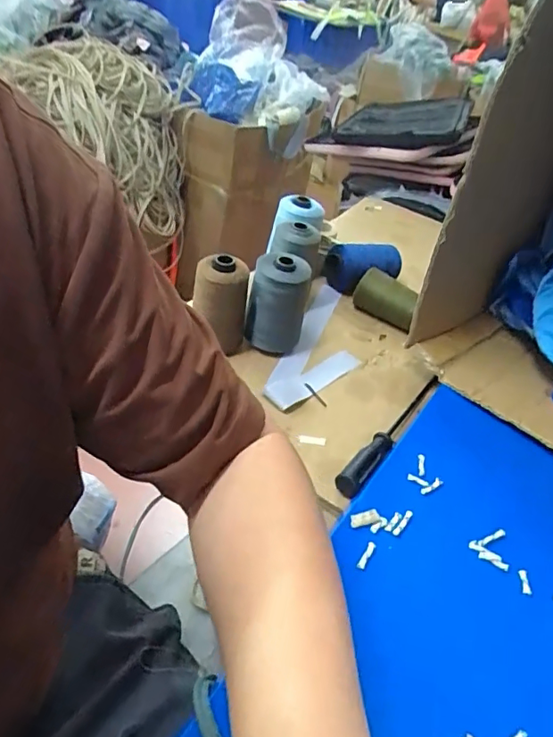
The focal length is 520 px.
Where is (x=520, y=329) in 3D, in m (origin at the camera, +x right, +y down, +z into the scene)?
(0.332, -0.053, 0.709)

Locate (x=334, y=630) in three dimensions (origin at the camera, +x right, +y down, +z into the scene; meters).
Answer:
(0.026, 0.117, 0.232)

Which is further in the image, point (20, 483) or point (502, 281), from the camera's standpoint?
point (502, 281)

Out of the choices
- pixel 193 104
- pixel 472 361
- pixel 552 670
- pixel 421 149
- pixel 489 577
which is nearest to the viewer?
pixel 552 670

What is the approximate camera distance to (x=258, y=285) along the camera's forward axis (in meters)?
0.591

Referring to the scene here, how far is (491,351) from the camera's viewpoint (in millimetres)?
690

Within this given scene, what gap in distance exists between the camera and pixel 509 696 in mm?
367

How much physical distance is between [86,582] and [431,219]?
0.924m

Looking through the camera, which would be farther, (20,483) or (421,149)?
(421,149)

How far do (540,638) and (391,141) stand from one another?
0.962 meters

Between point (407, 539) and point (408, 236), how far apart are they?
0.735 m

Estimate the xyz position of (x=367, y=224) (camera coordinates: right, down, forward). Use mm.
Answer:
(185, -294, 1062)

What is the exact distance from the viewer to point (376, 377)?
26.11 inches

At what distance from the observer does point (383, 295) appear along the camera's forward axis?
74.8cm

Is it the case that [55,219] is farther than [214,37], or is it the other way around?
[214,37]

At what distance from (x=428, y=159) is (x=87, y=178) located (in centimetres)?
103.0

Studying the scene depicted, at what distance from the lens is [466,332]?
2.386 feet

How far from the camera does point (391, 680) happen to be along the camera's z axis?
36.2cm

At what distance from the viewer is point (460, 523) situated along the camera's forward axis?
18.91 inches

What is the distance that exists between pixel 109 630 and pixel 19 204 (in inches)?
12.75

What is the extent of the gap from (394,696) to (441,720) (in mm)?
33

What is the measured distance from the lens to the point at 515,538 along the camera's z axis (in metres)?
0.474

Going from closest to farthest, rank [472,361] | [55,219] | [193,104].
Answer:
[55,219]
[472,361]
[193,104]
